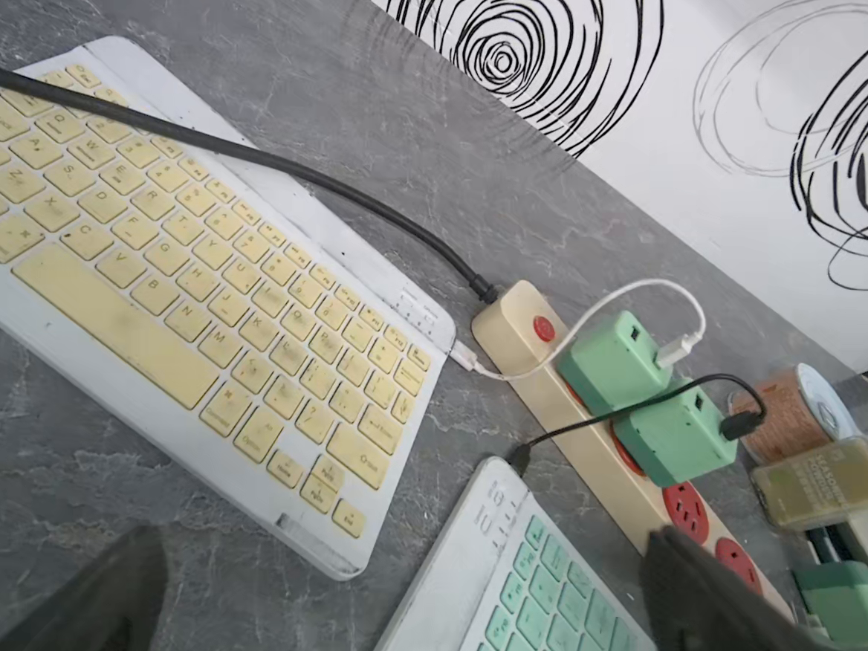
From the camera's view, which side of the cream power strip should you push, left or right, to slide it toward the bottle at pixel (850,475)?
left
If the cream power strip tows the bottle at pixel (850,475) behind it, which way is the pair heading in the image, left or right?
left
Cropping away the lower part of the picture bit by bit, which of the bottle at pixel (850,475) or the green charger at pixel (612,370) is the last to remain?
the green charger
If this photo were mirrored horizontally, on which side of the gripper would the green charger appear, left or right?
left
